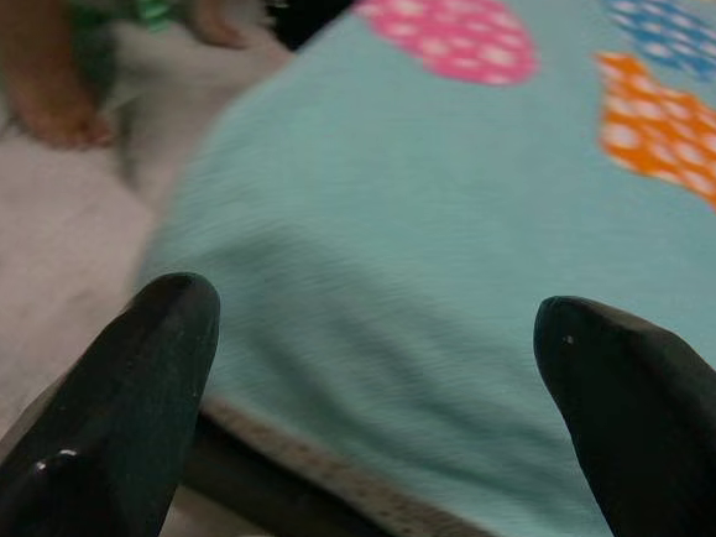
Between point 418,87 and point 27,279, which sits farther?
point 27,279

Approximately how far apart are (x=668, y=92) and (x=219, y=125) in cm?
32.5

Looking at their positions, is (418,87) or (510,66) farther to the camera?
(510,66)

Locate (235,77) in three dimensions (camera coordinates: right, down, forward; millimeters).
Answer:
(-210, -327, 859)

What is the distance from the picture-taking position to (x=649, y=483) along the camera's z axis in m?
0.068

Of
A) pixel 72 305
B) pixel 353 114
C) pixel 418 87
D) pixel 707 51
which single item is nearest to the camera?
pixel 353 114

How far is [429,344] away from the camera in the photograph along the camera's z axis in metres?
0.187

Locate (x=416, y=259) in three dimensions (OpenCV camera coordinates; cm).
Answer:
(2.3, -0.3, 19.6)

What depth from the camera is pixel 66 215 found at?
2.132ft

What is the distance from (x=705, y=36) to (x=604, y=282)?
368 mm

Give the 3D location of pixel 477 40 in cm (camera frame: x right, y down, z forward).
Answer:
(7.4, -14.0, 31.0)

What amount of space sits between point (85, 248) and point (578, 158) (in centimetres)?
58.7

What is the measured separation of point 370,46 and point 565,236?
0.464 feet

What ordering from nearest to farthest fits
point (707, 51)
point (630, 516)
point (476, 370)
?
point (630, 516), point (476, 370), point (707, 51)

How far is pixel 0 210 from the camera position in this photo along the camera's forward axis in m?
0.627

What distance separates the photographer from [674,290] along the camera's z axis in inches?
9.13

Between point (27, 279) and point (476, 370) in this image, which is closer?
point (476, 370)

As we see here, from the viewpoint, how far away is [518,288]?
20.2 centimetres

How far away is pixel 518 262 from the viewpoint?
21.1 centimetres

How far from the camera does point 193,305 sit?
8.7 centimetres

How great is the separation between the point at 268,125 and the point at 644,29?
0.366m

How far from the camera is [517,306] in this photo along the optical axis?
0.647ft

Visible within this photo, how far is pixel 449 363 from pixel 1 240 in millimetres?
632
